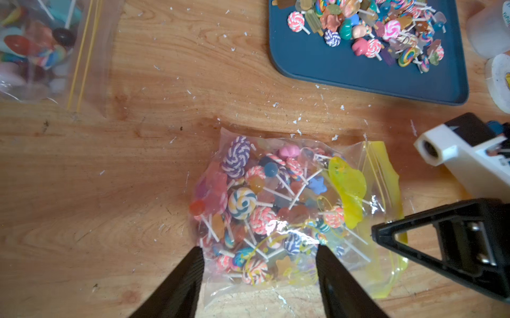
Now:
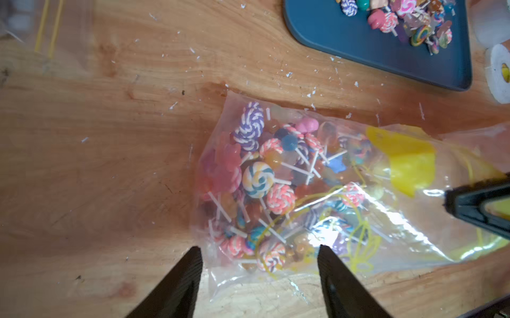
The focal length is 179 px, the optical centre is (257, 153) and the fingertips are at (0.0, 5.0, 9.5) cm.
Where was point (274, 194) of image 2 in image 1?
[256, 216]
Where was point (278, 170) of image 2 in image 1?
[261, 193]
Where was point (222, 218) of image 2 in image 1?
[212, 237]
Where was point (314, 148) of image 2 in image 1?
[294, 171]
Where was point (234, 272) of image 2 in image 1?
[224, 283]
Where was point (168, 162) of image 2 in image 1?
[168, 188]
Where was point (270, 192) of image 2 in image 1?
[253, 214]
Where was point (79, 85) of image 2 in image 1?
[99, 129]
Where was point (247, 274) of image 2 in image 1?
[236, 285]
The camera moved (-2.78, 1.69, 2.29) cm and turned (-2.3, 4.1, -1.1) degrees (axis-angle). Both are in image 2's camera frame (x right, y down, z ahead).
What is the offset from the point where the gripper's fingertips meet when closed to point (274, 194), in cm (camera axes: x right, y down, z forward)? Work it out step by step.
In image 1: (256, 216)
Lens distortion: small
Without the rotation = (256, 216) rotated by (2.3, -4.1, 1.1) degrees = (242, 208)
Shift in x = 242 - 274 = -32 px
Pixels from centre = 242 - 257 = -15 px
Depth = (focal length * move right - pixels from centre * move ahead) / shift = (179 * (-2.78) - (-15) * 2.29) / (-32) = (-497.62 - (-34.35)) / (-32) = -463.27 / (-32) = 14.5 cm
Right of the camera: about 1.3 cm
Down from the camera: about 3.1 cm
From the fingertips = (right, down, depth) - fingertips = (1.3, 3.1, 14.5) - (0.0, 5.0, 9.5) = (1.3, -1.9, 5.0) cm
If I closed now, would that point be between the fingertips? no
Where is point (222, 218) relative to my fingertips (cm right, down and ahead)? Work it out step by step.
In image 1: (212, 237)
Lens distortion: small
Without the rotation = (212, 237) rotated by (2.3, -4.1, 1.1) degrees = (197, 229)
Shift in x = 197 - 222 = -25 px
Pixels from centre = 197 - 257 = -60 px
Depth = (focal length * move right - pixels from centre * move ahead) / shift = (179 * (-2.78) - (-60) * 2.29) / (-25) = (-497.62 - (-137.4)) / (-25) = -360.22 / (-25) = 14.4 cm
Right of the camera: about -2.8 cm
Down from the camera: about 4.9 cm
From the fingertips = (right, down, depth) - fingertips = (-2.8, 4.9, 14.4) - (0.0, 5.0, 9.5) = (-2.8, -0.1, 4.9) cm
If I closed now, would that point be between the fingertips? no
